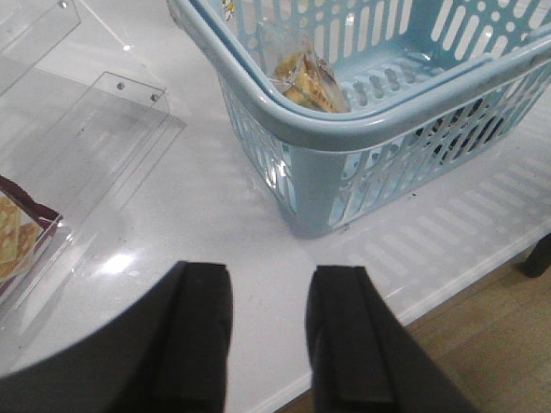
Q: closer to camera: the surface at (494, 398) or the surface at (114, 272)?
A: The surface at (114, 272)
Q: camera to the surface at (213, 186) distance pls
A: 455 millimetres
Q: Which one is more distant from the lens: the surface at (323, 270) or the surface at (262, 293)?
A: The surface at (262, 293)
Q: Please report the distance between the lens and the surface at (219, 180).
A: 460 millimetres
